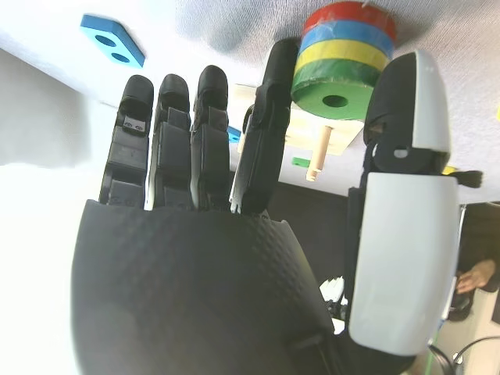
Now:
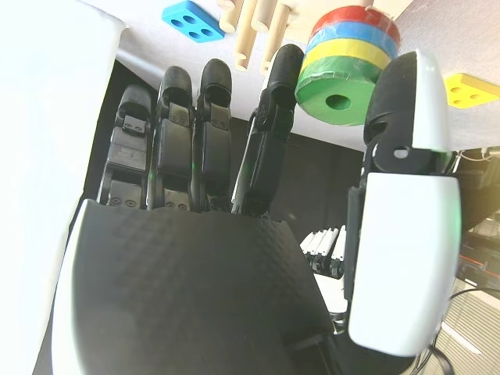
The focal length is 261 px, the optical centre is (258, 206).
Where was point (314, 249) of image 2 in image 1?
[327, 295]
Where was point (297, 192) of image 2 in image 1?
[319, 244]
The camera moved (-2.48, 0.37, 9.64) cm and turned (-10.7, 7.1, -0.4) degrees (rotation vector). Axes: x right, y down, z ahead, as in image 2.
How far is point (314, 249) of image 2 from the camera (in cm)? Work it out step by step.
Match in image 1: (327, 295)
Lens distortion: small
Corrected for the turn = (327, 295) rotated by (10.7, -7.1, 0.4) degrees = (291, 242)
Parallax in x = 291 - 314 = -23 px
Pixels from centre = 291 - 258 = 33 px
Depth = (focal length * move right - pixels from centre * move ahead) / parallax = (261 * (-2.48) - 33 * 9.64) / (-23) = (-647.28 - 318.12) / (-23) = -965.4 / (-23) = 42.0 cm
